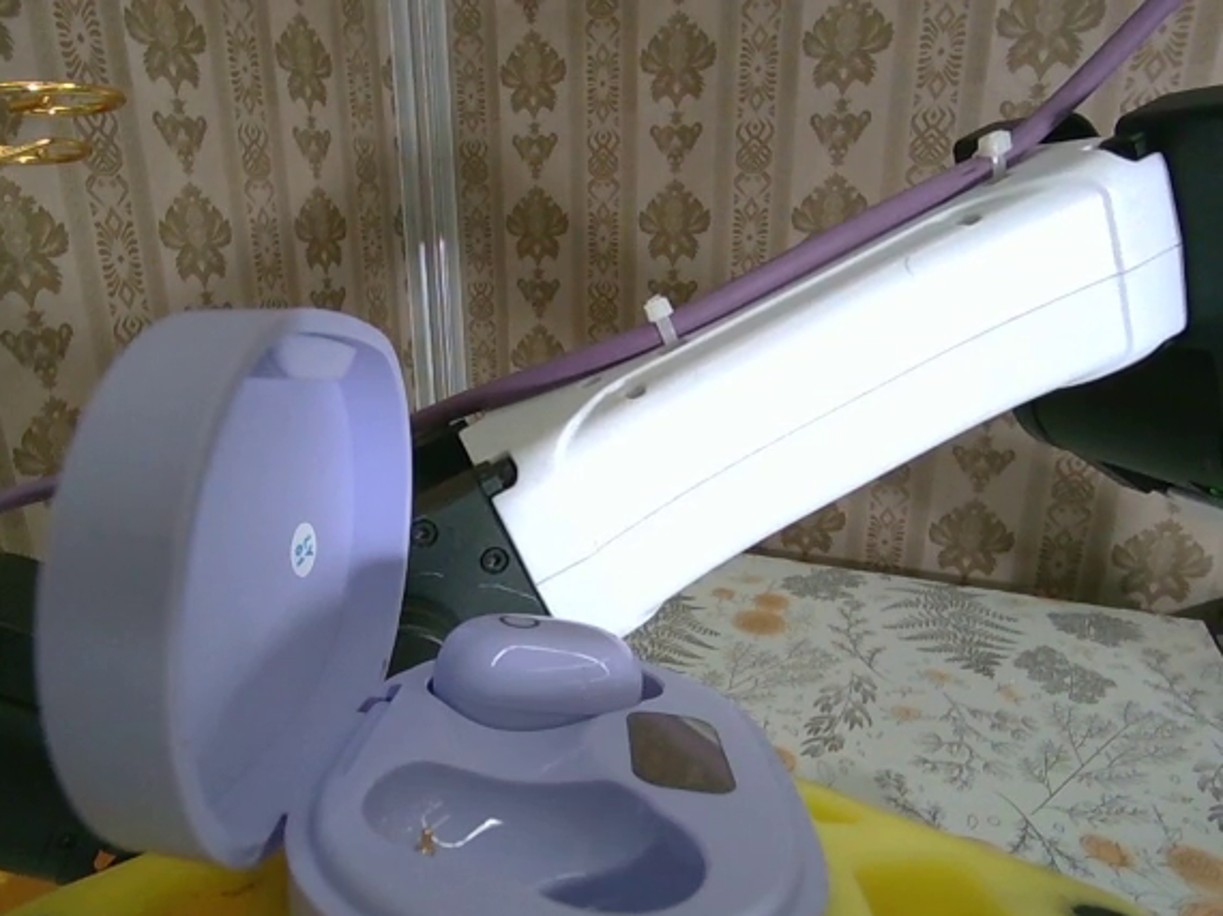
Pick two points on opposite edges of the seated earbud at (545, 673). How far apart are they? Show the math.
True span: about 2.1 cm
Opposite edges: (432, 673), (642, 673)
Span in pixels = 642 - 432 = 210 px
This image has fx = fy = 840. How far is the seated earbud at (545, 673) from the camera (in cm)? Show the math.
Distance from the camera = focal length * true span / span in pixels = 840 * 2.1 / 210 = 8.4 cm
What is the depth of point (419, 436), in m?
0.23
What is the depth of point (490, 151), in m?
0.82
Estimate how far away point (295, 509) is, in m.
0.08
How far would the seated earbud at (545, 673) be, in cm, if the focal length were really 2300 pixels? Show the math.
Distance from the camera = focal length * true span / span in pixels = 2300 * 2.1 / 210 = 23.0 cm
